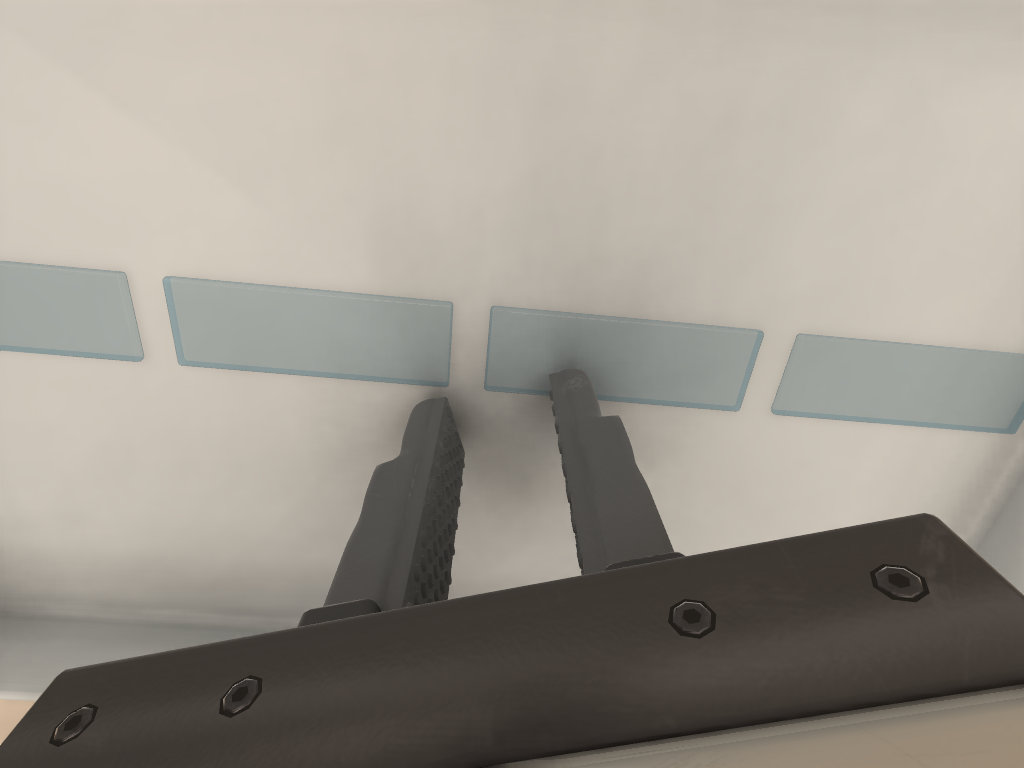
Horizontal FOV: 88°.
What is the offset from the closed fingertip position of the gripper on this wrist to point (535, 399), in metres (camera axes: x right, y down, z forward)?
(0.009, -0.004, 0.004)

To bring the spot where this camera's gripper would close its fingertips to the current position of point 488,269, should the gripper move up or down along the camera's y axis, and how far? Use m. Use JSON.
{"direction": "up", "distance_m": 0.039}

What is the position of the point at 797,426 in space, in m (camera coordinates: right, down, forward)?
(0.086, 0.013, 0.161)

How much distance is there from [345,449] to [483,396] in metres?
0.046

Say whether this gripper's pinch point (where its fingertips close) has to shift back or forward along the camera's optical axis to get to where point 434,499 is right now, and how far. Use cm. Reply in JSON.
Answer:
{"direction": "back", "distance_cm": 3.9}

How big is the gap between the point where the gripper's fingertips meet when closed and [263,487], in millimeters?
82

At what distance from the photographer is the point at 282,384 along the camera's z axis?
15.3 cm

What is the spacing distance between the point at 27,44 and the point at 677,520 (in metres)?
0.209

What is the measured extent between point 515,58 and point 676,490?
130 millimetres

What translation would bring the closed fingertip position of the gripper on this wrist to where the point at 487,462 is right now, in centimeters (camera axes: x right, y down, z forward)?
(-0.6, 1.6, 1.3)

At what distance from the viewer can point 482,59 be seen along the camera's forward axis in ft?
0.390

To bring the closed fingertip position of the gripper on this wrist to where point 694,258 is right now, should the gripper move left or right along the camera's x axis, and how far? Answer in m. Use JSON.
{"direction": "right", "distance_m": 0.049}

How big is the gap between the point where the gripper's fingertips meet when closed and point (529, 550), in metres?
0.057

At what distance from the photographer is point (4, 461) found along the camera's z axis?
164 mm

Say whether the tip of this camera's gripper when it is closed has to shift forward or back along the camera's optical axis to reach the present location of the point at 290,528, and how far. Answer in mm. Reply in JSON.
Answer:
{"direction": "forward", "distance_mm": 24}

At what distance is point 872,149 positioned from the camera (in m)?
0.128

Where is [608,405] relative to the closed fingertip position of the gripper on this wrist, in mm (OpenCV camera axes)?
(30, -2, 5)

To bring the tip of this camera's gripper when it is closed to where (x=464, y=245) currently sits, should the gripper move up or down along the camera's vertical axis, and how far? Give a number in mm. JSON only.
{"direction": "up", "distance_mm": 44}

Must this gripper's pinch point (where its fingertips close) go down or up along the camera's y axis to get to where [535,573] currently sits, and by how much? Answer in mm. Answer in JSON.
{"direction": "down", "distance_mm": 57}

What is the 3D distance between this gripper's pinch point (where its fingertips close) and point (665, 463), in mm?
54
